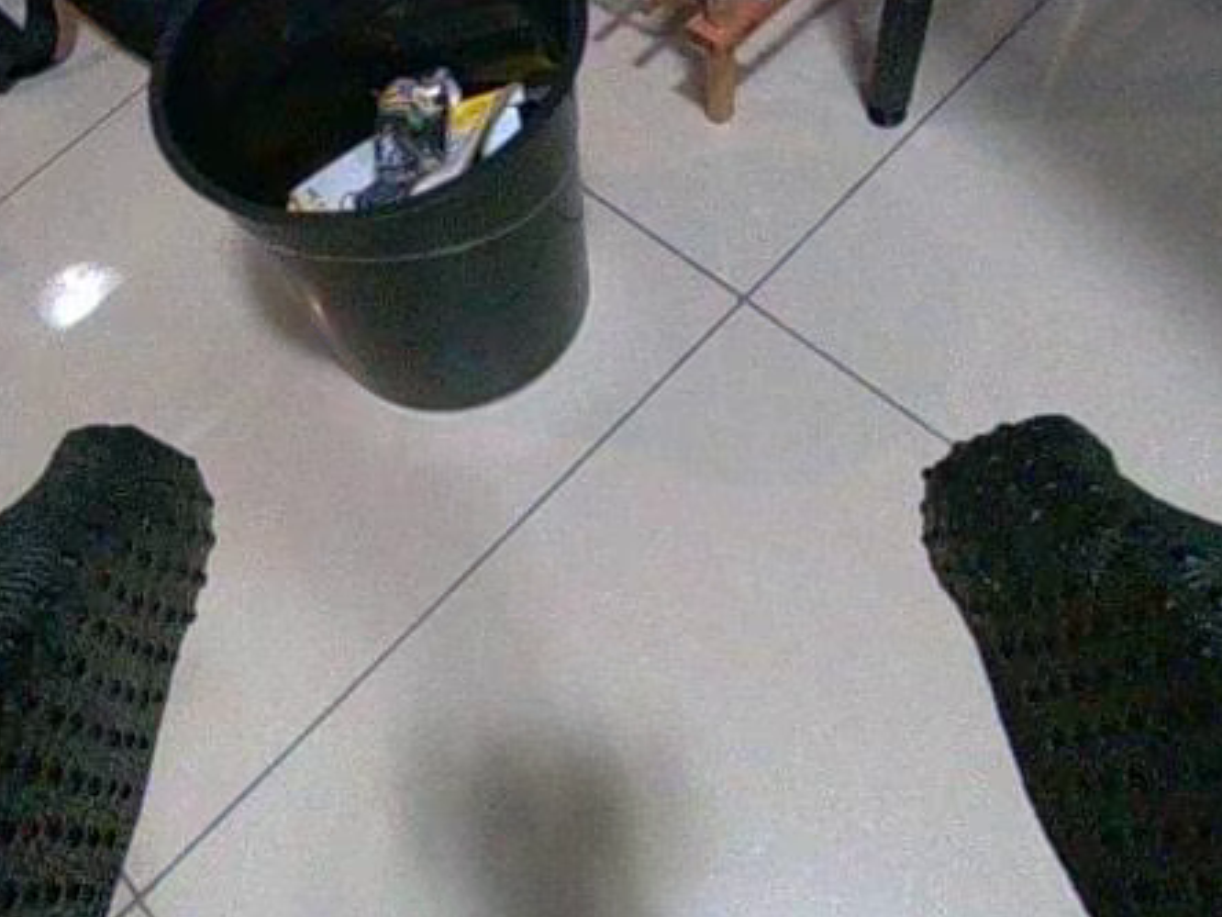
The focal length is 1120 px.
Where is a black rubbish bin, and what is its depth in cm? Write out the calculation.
Location: (447, 296)
Endpoints: (166, 153), (576, 149)
Apparent size = √((576 - 166)² + (153 - 149)²) = 410 px
True size ≈ 22.8 cm
Distance from the camera = focal length × true size / apparent size = 1120 × 22.8 / 410 = 62.3 cm
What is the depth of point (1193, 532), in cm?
7.4
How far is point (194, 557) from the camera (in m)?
0.098
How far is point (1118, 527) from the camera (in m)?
0.077
